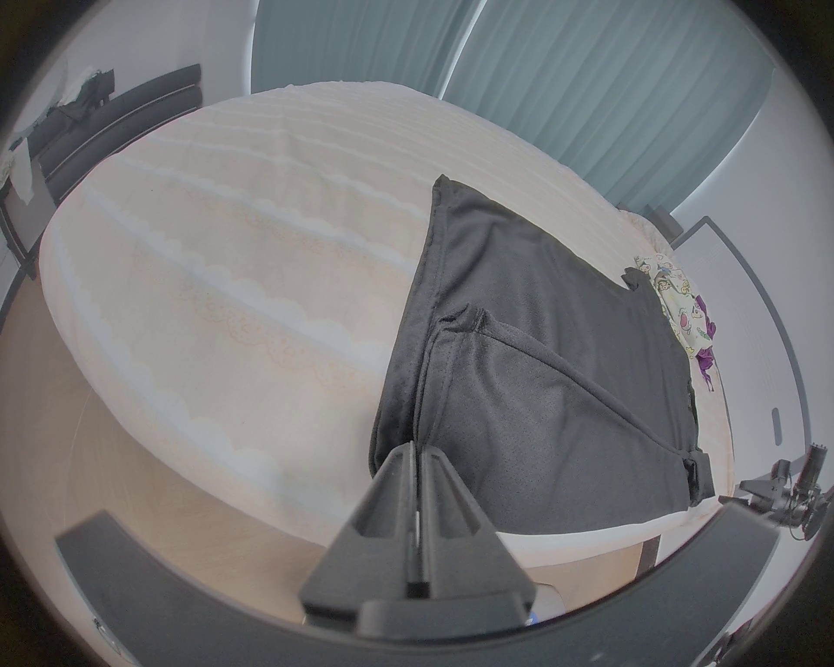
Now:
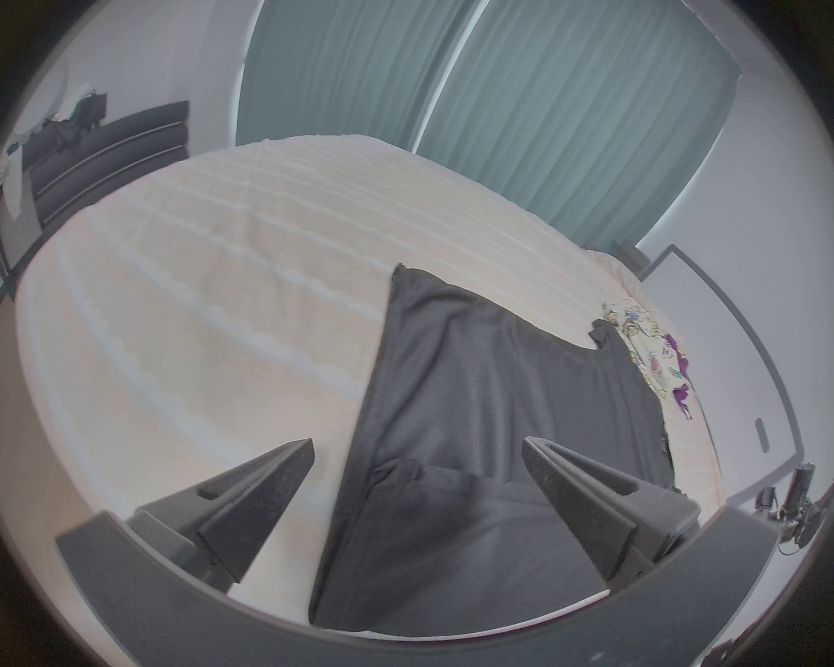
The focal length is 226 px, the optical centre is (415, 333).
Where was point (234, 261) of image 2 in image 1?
[279, 168]
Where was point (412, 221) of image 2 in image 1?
[448, 150]
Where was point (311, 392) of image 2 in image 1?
[364, 263]
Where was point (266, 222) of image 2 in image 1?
[306, 142]
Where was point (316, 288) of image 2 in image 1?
[363, 188]
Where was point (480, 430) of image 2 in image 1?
[528, 320]
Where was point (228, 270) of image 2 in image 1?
[274, 174]
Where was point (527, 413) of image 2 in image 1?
[569, 317]
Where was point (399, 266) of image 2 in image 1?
[441, 177]
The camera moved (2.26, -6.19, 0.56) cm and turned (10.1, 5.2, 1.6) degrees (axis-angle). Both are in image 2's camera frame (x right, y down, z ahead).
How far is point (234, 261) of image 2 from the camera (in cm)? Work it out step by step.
Same point in image 1: (279, 168)
Lens distortion: too large to triangulate
Depth: about 19.0 cm
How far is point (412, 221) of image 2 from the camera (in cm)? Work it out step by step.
Same point in image 1: (448, 150)
Lens distortion: too large to triangulate
Depth: about 39.0 cm
